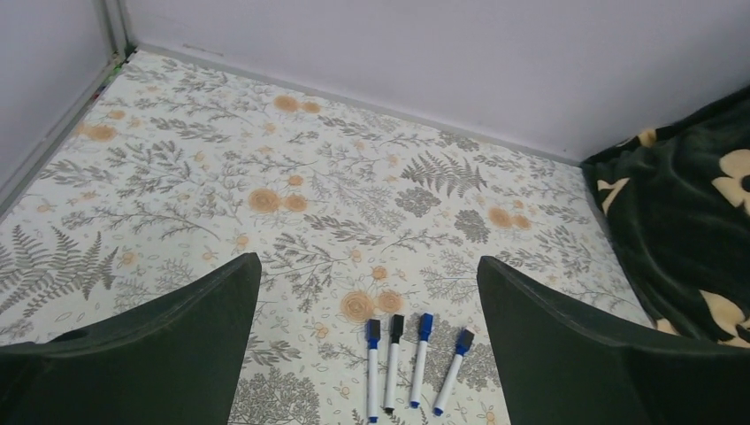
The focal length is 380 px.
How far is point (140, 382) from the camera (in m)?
0.072
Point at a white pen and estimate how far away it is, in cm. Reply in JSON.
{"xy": [467, 336], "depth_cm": 44.9}
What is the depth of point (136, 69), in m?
0.563
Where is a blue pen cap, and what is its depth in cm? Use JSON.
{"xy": [373, 323], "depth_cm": 42.5}
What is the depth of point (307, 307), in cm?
42.4
